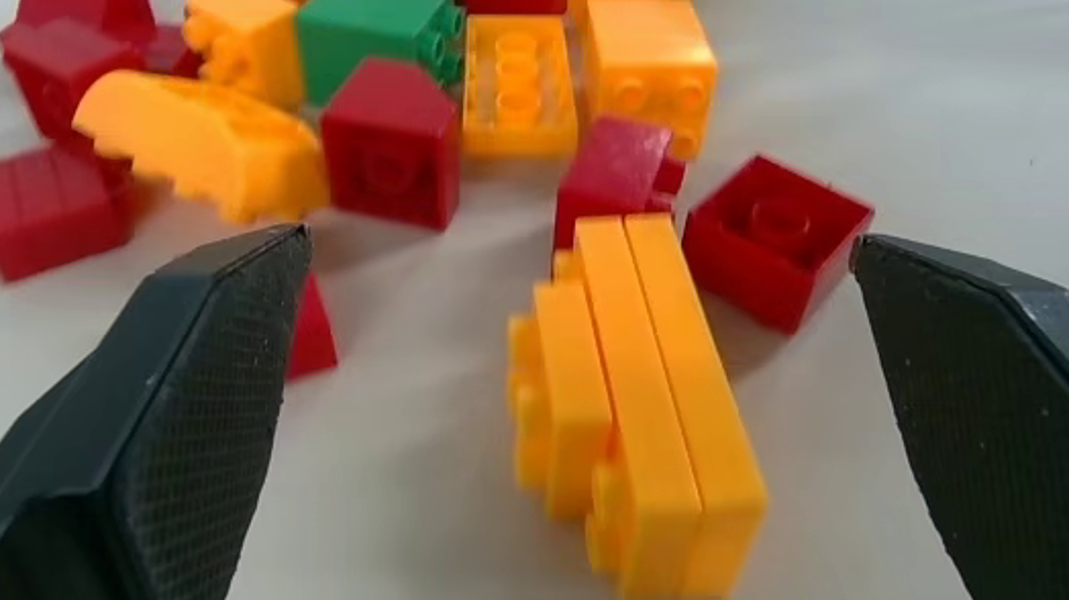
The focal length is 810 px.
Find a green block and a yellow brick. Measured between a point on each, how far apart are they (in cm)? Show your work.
Green block: at (360, 15), depth ≈ 22.7 cm
Yellow brick: at (519, 103), depth ≈ 23.3 cm
Offset across the image ≈ 5.1 cm
Depth offset = 23.3 - 22.7 = 0.6 cm
Distance = √(offset across the image² + depth offset²) = √(5.1² + 0.6²) = 5.1 cm
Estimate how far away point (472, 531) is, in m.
0.150
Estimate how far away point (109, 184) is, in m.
0.198
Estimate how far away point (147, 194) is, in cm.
21.4
